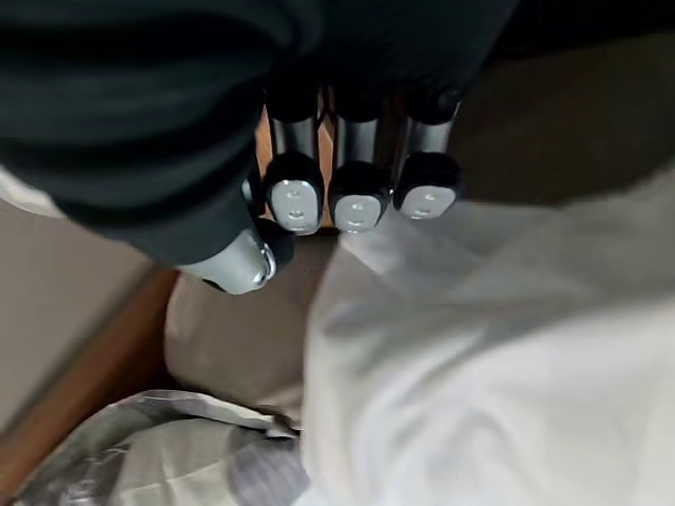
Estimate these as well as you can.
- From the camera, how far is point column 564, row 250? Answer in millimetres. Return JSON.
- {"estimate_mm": 144}
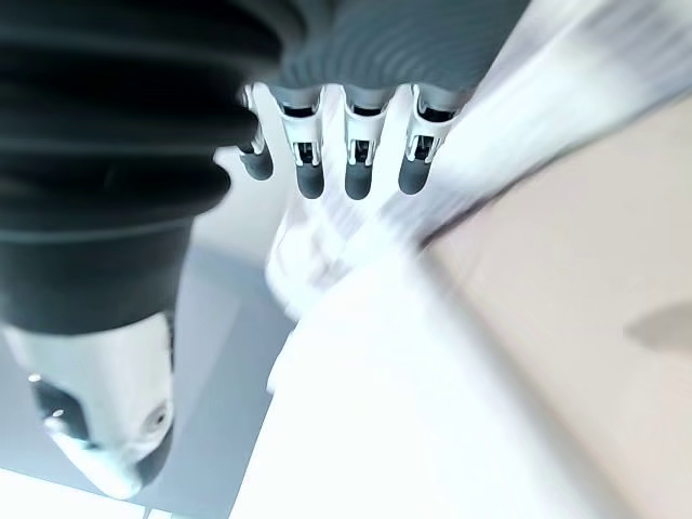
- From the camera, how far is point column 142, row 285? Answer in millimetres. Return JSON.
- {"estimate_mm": 63}
